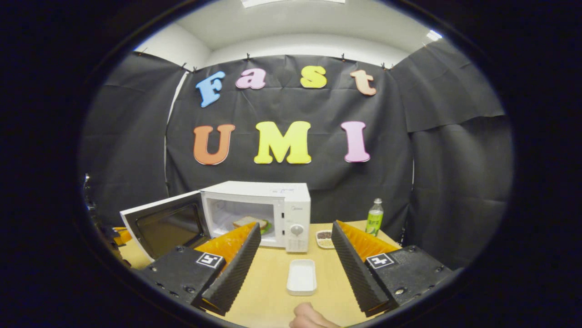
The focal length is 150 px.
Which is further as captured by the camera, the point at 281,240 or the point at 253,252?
the point at 281,240

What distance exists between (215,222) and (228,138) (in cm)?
60.2

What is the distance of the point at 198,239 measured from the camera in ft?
1.258

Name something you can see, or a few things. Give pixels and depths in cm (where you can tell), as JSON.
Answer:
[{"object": "green bottle", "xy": [374, 216], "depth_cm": 48.0}, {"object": "white microwave", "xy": [254, 205]}, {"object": "white rectangular tray", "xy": [301, 276], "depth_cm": 27.1}, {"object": "green plate", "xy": [265, 229], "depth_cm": 53.6}, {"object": "small dish", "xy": [323, 238], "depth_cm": 53.7}]

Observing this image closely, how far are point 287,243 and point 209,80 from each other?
1256 mm

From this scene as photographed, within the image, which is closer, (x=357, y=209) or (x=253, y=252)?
(x=253, y=252)

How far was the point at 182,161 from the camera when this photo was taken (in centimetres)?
76.8

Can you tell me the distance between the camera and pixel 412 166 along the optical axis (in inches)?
29.76

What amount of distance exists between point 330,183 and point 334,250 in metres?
0.473

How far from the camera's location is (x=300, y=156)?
87.9 centimetres

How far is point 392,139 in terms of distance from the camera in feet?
2.621

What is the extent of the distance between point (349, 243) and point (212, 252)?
10.3 cm

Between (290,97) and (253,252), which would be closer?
(253,252)

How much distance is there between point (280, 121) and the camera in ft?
2.938

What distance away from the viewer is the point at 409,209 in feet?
2.417

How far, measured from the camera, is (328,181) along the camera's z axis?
83.8 centimetres

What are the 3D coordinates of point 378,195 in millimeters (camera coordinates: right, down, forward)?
(548, 207, 802)

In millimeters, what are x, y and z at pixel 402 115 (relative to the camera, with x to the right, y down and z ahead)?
(818, -441, 781)
